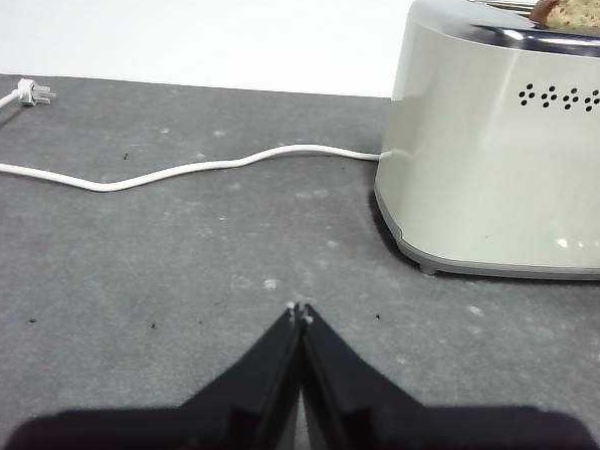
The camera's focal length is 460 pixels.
[request] is the spot at pixel (x=134, y=118) closer than 30 inches to the camera
Yes or no?
[reply] yes
[request] is the spot at pixel (x=45, y=144) closer than 40 inches to the camera
Yes or no?
[reply] yes
[request] is the spot at pixel (x=264, y=239) closer than 30 inches to the camera
Yes or no?
[reply] yes
[request] is the spot at pixel (x=84, y=57) closer than 60 inches to the camera
Yes or no?
[reply] yes
[request] is the spot at pixel (x=245, y=314) closer than 8 inches to the camera
Yes or no?
[reply] no
[request] is the spot at pixel (x=394, y=179) closer than 6 inches to the camera
Yes or no?
[reply] no
[request] Work out how far the spot at pixel (x=134, y=118) is from the spot at pixel (x=394, y=179). Measure in inches.
[reply] 14.8 inches
